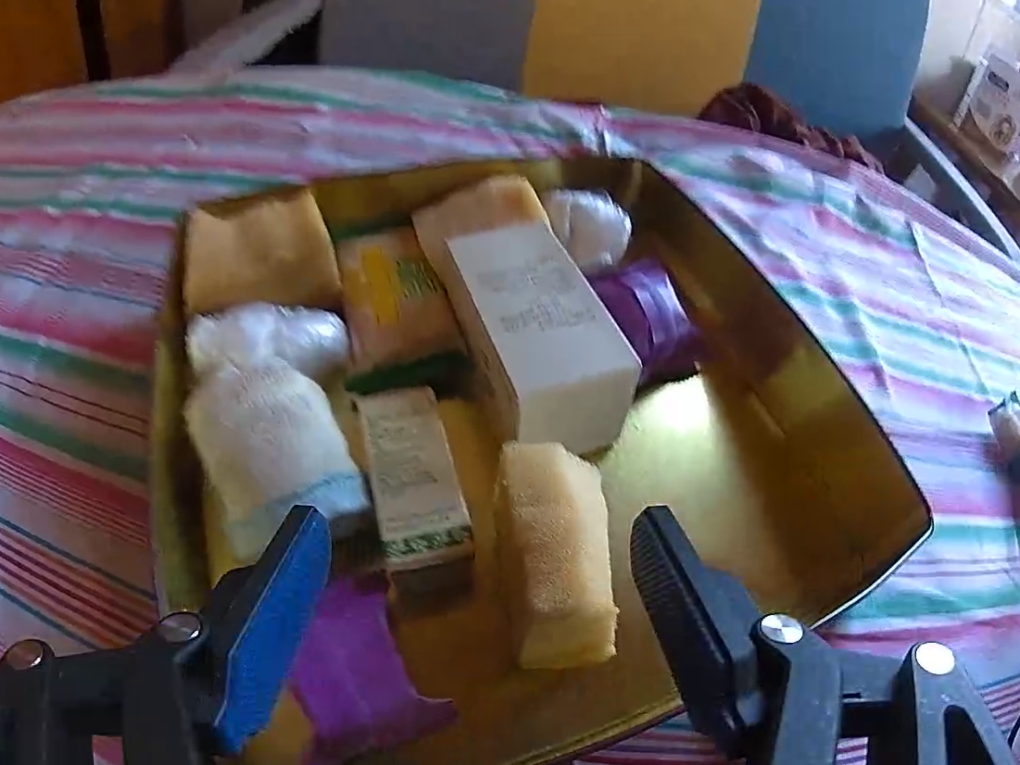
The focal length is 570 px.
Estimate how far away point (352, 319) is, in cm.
26.8
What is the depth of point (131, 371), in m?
0.257
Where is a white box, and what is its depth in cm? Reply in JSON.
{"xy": [540, 332], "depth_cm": 21.7}
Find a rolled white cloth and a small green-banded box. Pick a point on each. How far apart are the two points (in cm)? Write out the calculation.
Rolled white cloth: at (267, 429), depth ≈ 19.2 cm
Small green-banded box: at (415, 475), depth ≈ 20.0 cm
Difference across the image ≈ 5.5 cm
Depth difference = 20.0 - 19.2 = 0.8 cm
Total distance = √(difference across the image² + depth difference²) = √(5.5² + 0.8²) = 5.6 cm
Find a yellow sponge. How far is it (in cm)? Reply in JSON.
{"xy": [557, 549], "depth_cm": 14.5}
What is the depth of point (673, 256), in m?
0.331
